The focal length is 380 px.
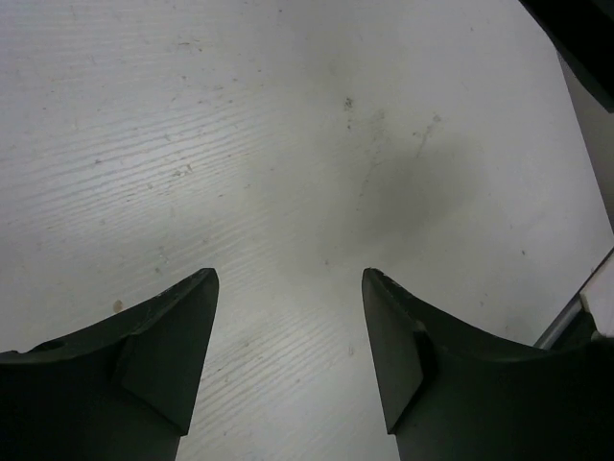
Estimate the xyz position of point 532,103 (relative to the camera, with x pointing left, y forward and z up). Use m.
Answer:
(-0.264, 0.420, 0.150)

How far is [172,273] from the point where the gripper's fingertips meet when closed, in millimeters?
73

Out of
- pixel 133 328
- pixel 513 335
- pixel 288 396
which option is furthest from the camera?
pixel 513 335

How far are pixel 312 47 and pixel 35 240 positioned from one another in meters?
0.204

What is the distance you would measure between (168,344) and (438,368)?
0.068m

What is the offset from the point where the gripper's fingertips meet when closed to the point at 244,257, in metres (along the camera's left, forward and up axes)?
(0.027, 0.063, 0.004)

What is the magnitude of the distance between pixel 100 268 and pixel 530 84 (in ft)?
1.551

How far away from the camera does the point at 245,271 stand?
212mm

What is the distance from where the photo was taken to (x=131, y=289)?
18.0cm

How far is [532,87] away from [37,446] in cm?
52.1

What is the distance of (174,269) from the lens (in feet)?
0.627

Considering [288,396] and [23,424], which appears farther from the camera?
[288,396]

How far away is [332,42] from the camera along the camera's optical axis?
0.267 m

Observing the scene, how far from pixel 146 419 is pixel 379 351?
70 millimetres

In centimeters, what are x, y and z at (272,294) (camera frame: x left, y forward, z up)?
(1.6, 22.0, -3.4)

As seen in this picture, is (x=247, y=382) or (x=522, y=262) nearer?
(x=247, y=382)

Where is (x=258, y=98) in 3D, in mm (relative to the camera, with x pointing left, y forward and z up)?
(25, 229, 84)

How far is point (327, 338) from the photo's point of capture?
9.32 inches

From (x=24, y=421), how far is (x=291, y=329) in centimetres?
17.7

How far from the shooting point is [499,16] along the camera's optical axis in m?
0.402

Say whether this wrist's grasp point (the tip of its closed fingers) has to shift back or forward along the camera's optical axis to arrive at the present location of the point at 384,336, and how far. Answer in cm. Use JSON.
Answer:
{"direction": "back", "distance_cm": 3.7}

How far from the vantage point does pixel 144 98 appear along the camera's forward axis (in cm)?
19.3

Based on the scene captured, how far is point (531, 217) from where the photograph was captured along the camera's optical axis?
1.280 ft

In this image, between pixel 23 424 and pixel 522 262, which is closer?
pixel 23 424

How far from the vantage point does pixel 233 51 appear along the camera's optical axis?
224 mm

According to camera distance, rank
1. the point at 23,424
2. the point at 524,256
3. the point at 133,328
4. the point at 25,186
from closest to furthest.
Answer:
the point at 23,424, the point at 133,328, the point at 25,186, the point at 524,256

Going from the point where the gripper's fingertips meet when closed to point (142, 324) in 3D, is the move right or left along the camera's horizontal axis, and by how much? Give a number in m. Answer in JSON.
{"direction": "left", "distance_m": 0.033}
